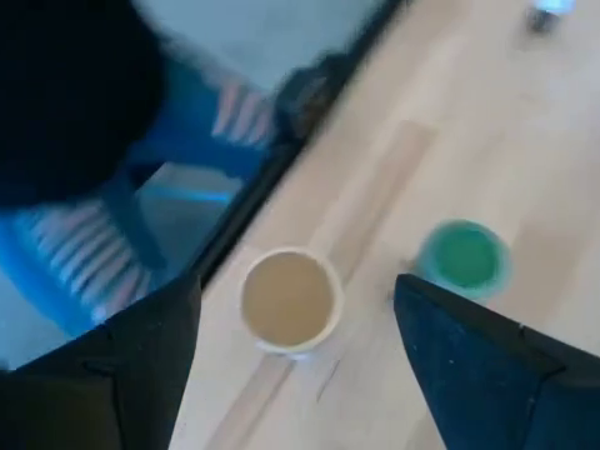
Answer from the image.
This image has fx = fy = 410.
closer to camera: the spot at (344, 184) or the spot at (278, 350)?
spot at (278, 350)
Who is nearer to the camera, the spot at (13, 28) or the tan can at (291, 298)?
tan can at (291, 298)
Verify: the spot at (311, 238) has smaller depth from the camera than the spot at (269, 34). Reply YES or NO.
YES
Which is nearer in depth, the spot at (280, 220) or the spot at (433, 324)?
spot at (433, 324)
